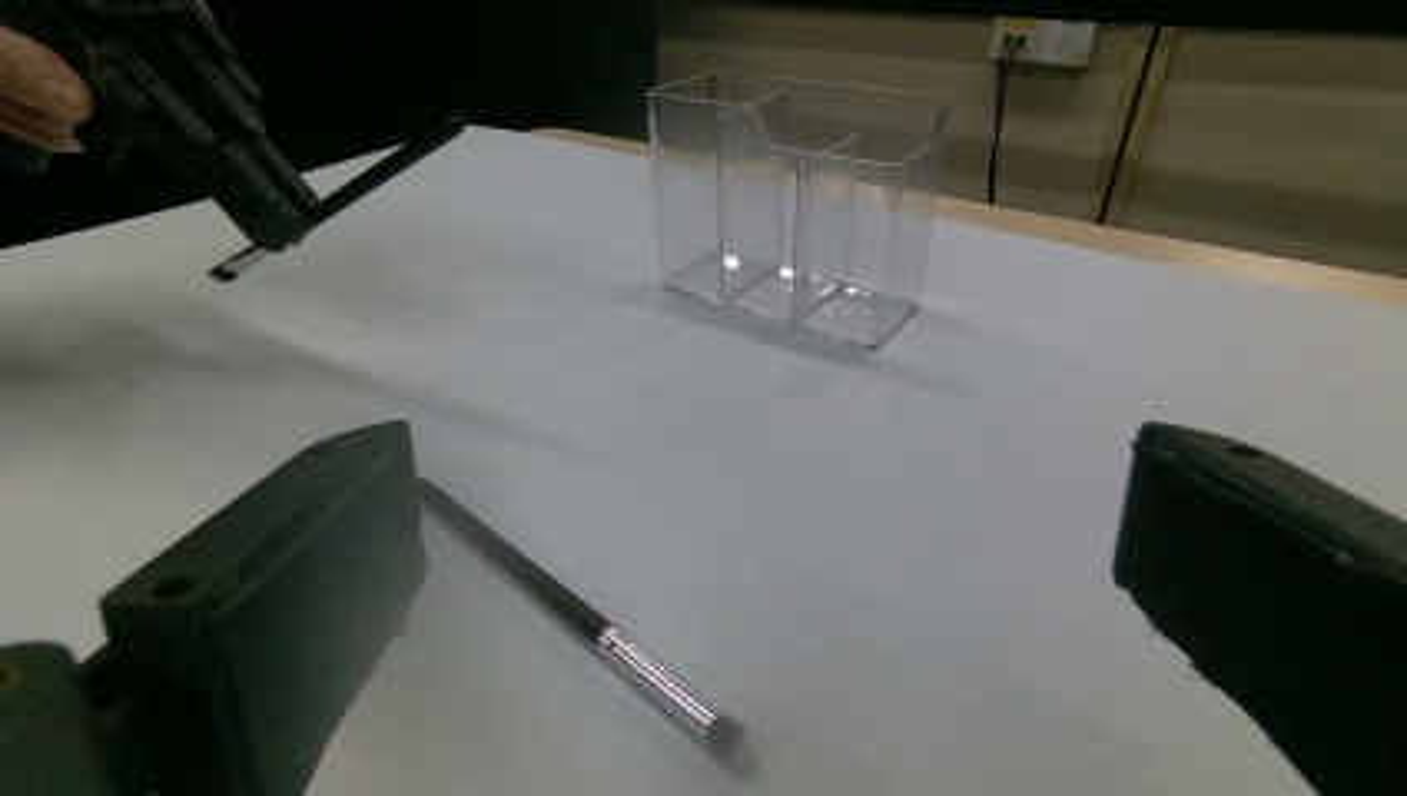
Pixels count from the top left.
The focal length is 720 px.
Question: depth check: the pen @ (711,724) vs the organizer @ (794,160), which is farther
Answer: The organizer.

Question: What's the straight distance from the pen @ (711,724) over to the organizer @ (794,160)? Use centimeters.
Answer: 22.2 centimeters.

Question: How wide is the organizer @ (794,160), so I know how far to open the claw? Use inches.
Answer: 5.2 inches.

